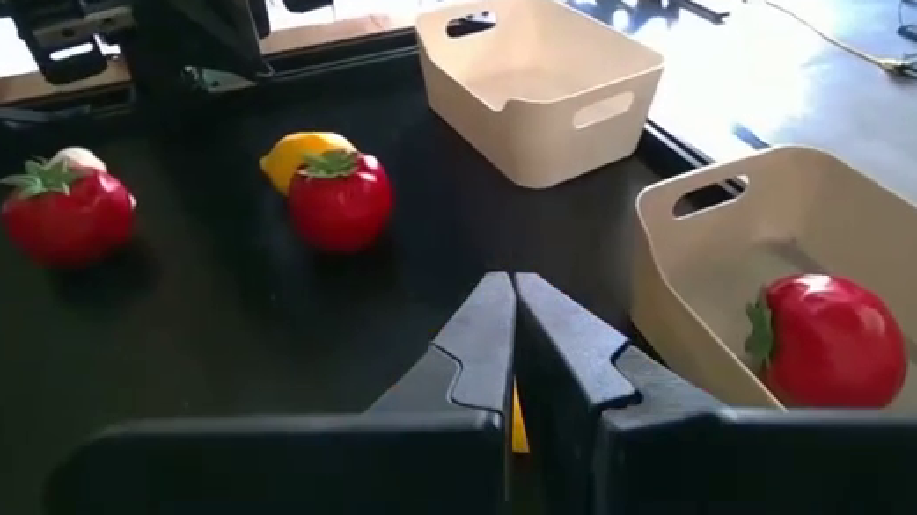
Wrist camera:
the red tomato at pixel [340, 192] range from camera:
35.1 centimetres
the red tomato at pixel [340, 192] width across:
6.4 centimetres
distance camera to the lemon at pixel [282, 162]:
40.3 centimetres
